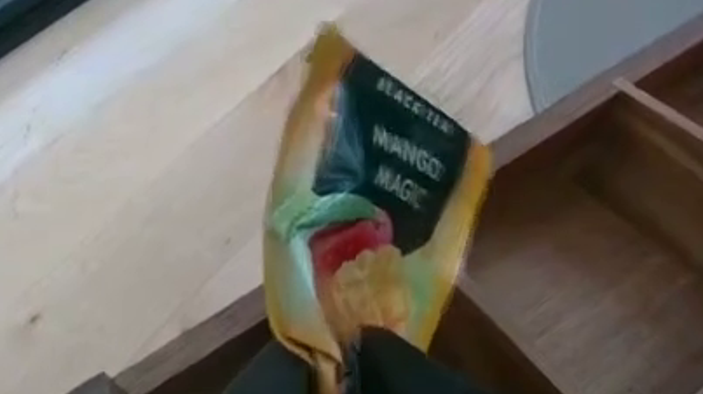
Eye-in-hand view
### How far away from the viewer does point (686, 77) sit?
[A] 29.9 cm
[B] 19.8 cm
B

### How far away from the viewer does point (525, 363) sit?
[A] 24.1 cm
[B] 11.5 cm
B

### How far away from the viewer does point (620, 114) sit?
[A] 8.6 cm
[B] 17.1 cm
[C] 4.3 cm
B

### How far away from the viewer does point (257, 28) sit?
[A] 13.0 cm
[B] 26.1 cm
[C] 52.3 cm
B

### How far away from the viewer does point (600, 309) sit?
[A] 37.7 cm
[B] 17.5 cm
B

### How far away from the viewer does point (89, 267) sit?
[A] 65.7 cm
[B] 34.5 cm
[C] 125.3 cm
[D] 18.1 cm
D

